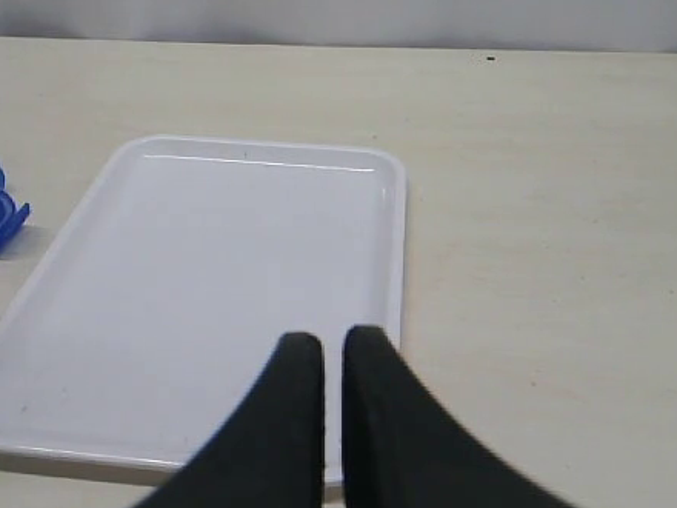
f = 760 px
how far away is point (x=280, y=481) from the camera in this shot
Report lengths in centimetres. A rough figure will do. Its depth is about 7 centimetres.
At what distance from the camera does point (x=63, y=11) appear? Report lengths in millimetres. Roughly 683 millimetres from the viewpoint.
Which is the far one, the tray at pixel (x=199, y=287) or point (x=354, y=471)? I'd go with the tray at pixel (x=199, y=287).
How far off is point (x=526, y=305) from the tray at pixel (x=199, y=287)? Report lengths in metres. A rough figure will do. It comes to 0.18 metres.
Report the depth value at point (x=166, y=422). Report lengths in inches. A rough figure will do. 14 inches from the camera.
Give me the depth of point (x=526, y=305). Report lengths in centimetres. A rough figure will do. Estimated at 43 centimetres.
